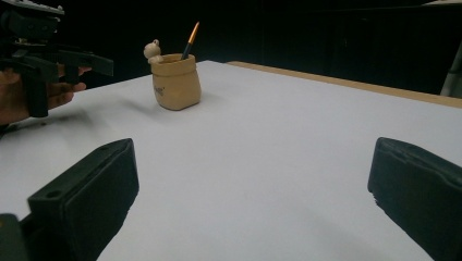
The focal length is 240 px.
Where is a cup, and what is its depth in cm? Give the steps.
Position in the image: (175, 77)
Opposite edges: (154, 86), (198, 77)
Size in the image = √((198 - 154)² + (86 - 77)²) = 45 px
Real size ≈ 7.2 cm
Distance = focal length · real size / size in the image = 240 · 7.2 / 45 = 38.4 cm
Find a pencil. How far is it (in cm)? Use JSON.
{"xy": [185, 57], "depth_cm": 39.2}
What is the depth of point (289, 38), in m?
1.462
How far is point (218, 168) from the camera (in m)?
0.245
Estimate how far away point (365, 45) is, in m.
1.424
